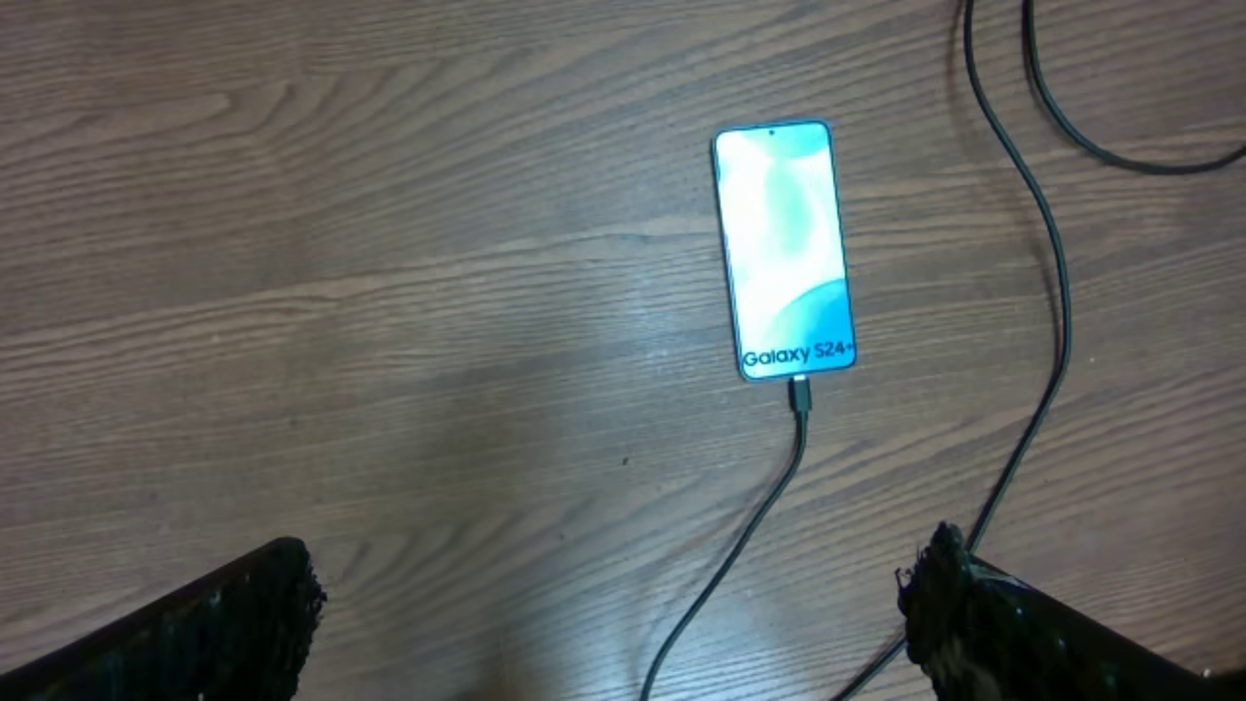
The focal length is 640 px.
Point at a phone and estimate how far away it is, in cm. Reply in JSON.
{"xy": [771, 156], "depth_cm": 39.6}
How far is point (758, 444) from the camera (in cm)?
40.4
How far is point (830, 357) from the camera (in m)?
0.399
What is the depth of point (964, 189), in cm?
41.3
